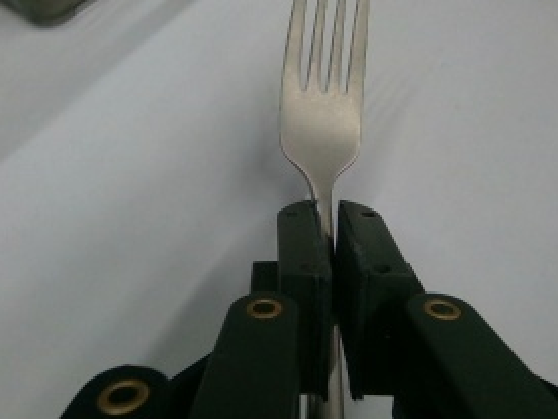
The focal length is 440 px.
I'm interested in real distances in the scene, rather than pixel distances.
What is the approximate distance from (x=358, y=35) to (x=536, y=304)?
97mm

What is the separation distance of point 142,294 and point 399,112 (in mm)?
109

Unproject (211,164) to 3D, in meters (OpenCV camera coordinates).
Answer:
(-0.022, -0.015, 0.147)

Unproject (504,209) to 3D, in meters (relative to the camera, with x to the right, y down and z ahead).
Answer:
(0.076, 0.000, 0.145)

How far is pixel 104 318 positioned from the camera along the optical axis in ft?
0.400

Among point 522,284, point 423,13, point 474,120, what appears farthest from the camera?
point 423,13

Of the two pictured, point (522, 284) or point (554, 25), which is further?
point (554, 25)

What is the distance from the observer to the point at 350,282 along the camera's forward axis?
0.083 m

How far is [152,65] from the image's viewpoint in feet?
0.544

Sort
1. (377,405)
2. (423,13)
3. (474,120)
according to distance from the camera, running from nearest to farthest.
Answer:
1. (377,405)
2. (474,120)
3. (423,13)

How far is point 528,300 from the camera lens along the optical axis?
0.430 feet

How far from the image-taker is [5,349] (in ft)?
0.383

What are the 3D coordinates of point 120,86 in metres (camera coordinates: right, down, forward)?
(-0.058, -0.045, 0.160)

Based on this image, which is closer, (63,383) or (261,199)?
(63,383)

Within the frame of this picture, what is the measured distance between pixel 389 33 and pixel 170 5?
0.091 m

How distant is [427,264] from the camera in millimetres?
135

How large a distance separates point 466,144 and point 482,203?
0.079ft

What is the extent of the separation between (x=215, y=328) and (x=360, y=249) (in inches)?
2.25

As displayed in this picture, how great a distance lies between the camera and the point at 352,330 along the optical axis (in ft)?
0.263

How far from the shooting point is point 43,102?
0.508ft

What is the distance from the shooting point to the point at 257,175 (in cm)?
14.6

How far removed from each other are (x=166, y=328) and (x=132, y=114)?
0.252 ft

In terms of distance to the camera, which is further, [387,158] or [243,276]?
[387,158]
